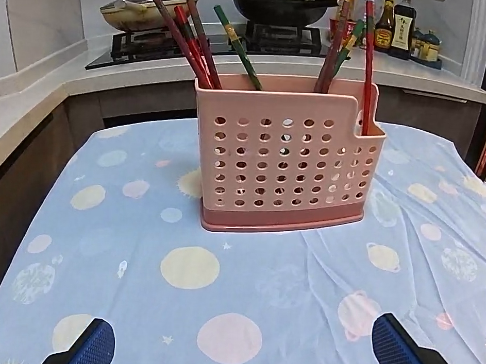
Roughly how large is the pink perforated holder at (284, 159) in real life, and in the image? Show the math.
True size ≈ 15.8 cm
Edges: (289, 75), (295, 229)
Size in the image = √((295 - 289)² + (229 - 75)²) = 154 px
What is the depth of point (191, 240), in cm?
31.2
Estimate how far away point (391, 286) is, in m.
0.271
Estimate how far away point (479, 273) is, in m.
0.279
